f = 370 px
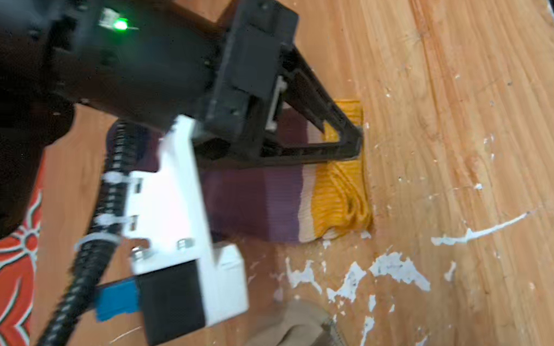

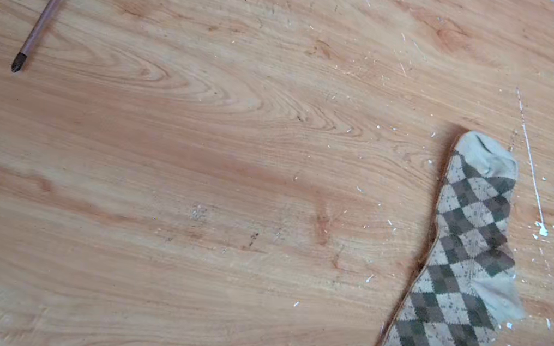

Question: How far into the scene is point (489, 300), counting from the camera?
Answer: ~307 mm

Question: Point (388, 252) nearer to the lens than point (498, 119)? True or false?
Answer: True

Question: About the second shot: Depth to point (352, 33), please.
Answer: ~403 mm

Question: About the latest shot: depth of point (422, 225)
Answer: ~335 mm

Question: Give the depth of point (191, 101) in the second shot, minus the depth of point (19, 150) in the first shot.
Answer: 167 mm

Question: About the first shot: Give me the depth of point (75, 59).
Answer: ~156 mm

